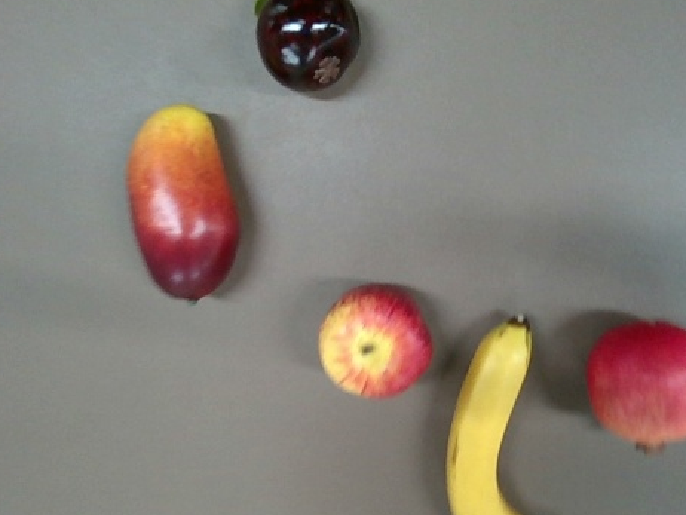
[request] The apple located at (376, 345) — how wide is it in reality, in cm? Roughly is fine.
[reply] 7cm
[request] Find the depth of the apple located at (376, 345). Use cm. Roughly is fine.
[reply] 35cm
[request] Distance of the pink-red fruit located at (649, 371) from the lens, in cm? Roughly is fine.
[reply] 34cm
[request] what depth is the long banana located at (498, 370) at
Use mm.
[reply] 379mm
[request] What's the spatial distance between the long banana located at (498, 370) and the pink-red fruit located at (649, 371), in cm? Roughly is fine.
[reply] 9cm
